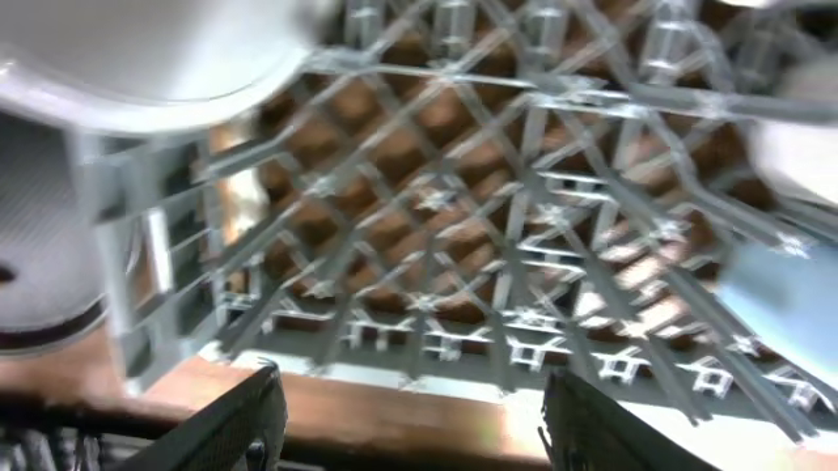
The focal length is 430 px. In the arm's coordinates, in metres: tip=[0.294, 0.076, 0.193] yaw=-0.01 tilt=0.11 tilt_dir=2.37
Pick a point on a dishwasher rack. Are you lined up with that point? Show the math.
Dishwasher rack: at (688, 72)
Where the gripper would land: (441, 184)
Error right in the picture ≈ 0.137 m
Error up in the picture ≈ 0.069 m
Picture right, in the arm's axes = (cos(yaw), sin(yaw)) = (cos(-0.01), sin(-0.01)) = (1.000, -0.010)
Picture up, in the arm's axes = (-sin(yaw), cos(yaw)) = (0.010, 1.000)
Move = error right × picture right + error up × picture up = 0.137 × (1.000, -0.010) + 0.069 × (0.010, 1.000) = (0.138, 0.068) m
Goal = tip + move = (0.294, 0.076) + (0.138, 0.068) = (0.432, 0.144) m
Length of the move = √(0.138² + 0.068²) = 0.154 m
Lined up (within 0.02 m)? 0.154 ≥ 0.02, so no
